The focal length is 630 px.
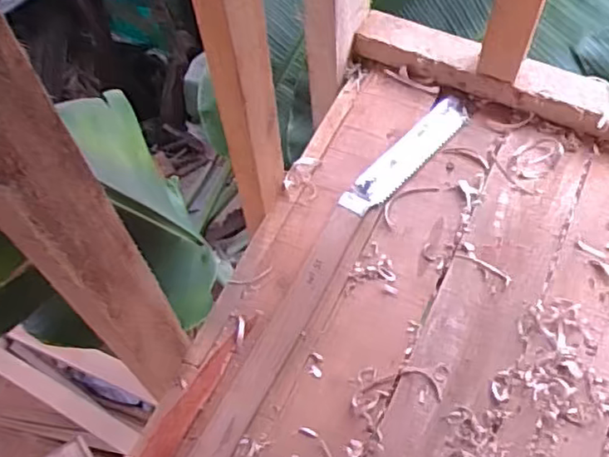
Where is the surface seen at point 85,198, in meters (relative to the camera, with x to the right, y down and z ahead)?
(-0.128, -0.018, 0.371)

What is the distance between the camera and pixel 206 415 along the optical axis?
569 millimetres

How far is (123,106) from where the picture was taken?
3.688ft

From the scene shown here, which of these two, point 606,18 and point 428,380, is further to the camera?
point 606,18

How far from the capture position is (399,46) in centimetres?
72.0

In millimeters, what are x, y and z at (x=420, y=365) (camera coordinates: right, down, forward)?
(108, 127, 587)

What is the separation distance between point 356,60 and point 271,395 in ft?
1.325

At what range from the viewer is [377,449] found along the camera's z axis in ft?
1.804

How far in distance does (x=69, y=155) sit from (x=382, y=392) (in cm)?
35.9

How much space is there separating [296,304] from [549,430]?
0.824ft

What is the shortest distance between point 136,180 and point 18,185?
864 mm

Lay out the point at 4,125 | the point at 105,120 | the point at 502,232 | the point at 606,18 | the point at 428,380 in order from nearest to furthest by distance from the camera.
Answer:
1. the point at 4,125
2. the point at 428,380
3. the point at 502,232
4. the point at 105,120
5. the point at 606,18

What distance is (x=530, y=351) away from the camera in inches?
23.00

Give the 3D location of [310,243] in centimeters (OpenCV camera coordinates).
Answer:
(0.6, 1.5, 64.5)

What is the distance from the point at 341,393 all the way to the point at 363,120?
30.8cm

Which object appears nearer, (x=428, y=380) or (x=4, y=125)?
(x=4, y=125)

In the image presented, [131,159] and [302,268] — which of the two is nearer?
[302,268]

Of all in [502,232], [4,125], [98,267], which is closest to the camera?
[4,125]

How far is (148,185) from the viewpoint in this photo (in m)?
1.178

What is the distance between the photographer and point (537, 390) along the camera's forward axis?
0.565 metres

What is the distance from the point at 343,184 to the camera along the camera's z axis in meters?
0.673

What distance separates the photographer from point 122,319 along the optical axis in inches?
18.25

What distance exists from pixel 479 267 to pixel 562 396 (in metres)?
0.139
